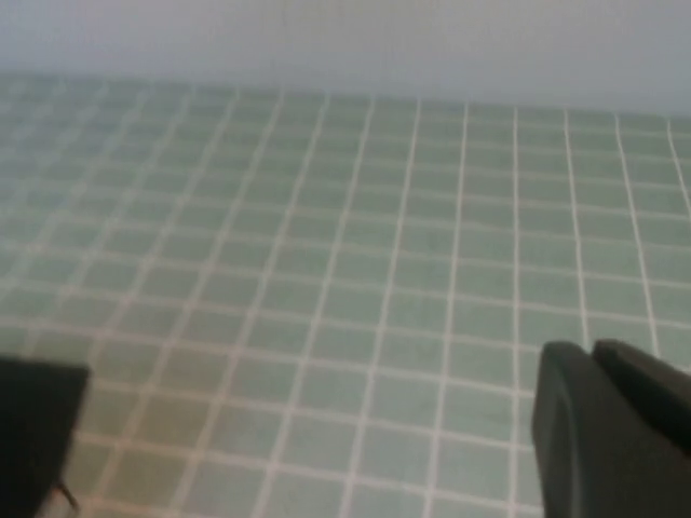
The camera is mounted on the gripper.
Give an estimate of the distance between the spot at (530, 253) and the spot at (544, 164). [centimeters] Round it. Around 12 cm.
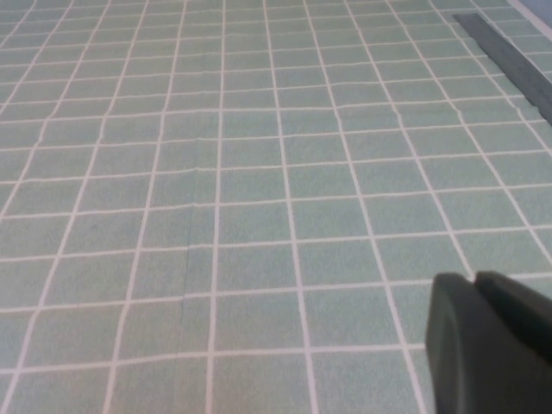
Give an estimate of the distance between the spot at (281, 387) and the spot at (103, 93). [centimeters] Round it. Around 36 cm.
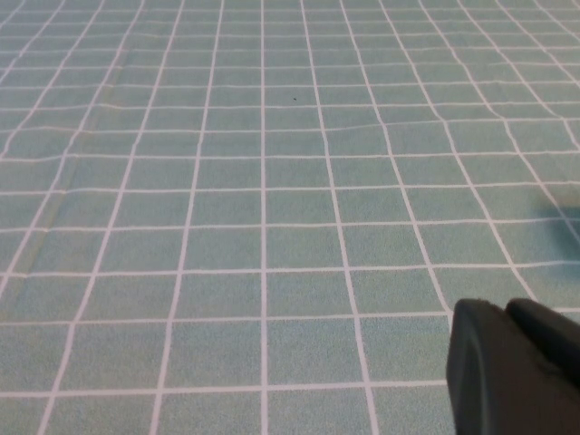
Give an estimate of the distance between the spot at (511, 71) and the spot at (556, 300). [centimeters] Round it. Around 28 cm.
